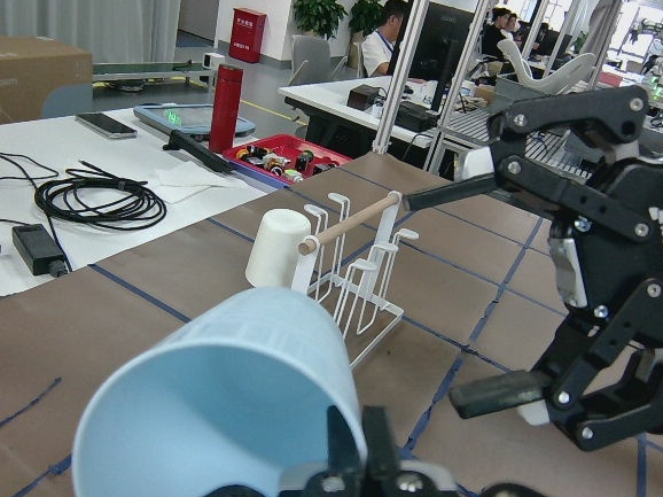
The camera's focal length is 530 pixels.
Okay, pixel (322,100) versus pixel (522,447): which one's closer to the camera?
Pixel (522,447)

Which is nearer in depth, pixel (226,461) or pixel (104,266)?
Pixel (226,461)

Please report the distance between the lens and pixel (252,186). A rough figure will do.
Approx. 1.26 metres

